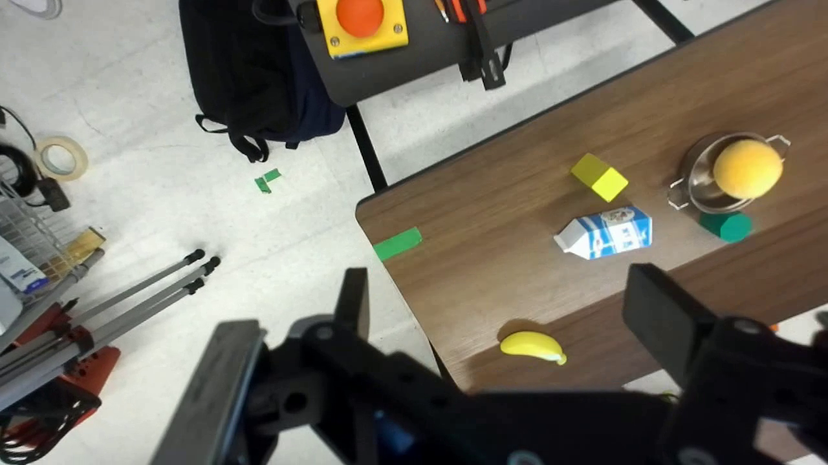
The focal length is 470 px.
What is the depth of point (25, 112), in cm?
117.3
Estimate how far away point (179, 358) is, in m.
1.555
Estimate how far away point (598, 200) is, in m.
0.581
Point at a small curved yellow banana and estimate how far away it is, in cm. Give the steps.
Location: (527, 343)
Edges: (504, 339), (562, 351)
Apparent size = √((562 − 504)² + (351 − 339)²) = 59 px
Real size ≈ 8.5 cm
Depth = focal length × real size ÷ apparent size = 470 × 8.5 ÷ 59 = 67.7 cm
